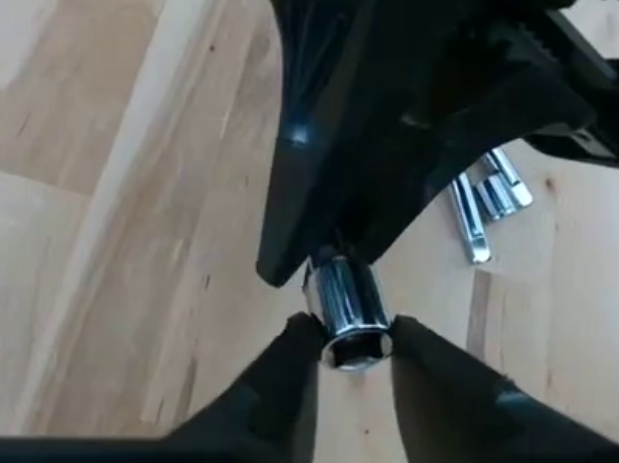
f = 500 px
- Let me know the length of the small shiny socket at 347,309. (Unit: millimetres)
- approximately 25 millimetres
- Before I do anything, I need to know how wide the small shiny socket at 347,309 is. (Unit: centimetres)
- approximately 1.3 centimetres
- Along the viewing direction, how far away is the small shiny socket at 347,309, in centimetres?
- approximately 9.9 centimetres
